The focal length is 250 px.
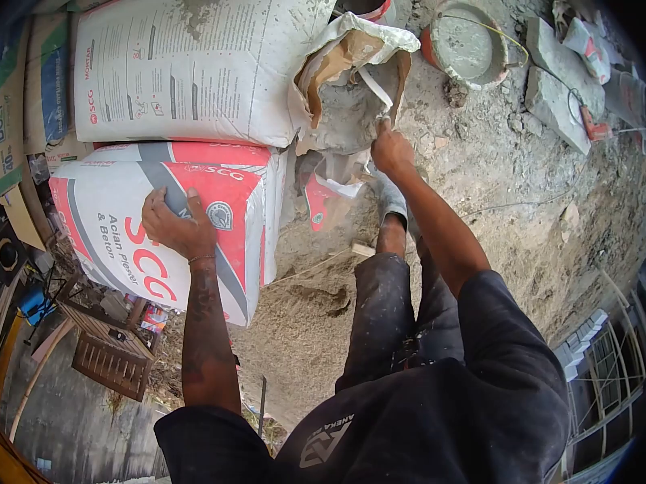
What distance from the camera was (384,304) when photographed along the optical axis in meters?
0.567

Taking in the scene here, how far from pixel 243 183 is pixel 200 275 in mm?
160

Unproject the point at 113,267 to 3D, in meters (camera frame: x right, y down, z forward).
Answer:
(-0.470, 0.055, 0.409)

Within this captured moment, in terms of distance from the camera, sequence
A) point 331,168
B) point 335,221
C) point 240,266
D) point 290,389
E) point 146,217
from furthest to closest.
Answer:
point 290,389, point 335,221, point 331,168, point 240,266, point 146,217

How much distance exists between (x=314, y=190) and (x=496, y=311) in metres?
0.561

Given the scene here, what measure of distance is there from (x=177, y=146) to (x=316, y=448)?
56.3 centimetres

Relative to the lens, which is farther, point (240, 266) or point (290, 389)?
point (290, 389)

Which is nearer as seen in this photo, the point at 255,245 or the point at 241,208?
the point at 241,208

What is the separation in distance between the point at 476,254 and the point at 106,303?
205.7 centimetres

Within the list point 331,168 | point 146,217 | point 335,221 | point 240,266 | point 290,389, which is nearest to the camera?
point 146,217

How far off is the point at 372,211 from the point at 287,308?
593mm

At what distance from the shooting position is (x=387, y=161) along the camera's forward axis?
15.95 inches

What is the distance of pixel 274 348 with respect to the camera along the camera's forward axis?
121.8 cm

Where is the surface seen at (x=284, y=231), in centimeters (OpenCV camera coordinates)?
(-16.4, -4.7, 105.2)

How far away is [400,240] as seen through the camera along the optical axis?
0.713 m

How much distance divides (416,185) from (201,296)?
0.365 meters

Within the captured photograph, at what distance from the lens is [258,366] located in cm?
139.5

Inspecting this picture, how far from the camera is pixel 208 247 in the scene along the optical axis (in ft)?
1.125

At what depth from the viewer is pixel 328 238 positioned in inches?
41.38

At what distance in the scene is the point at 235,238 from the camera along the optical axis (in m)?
0.376

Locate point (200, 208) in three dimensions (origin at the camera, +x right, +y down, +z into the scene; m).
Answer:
(-0.172, -0.048, 0.317)

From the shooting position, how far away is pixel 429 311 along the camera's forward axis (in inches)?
20.43
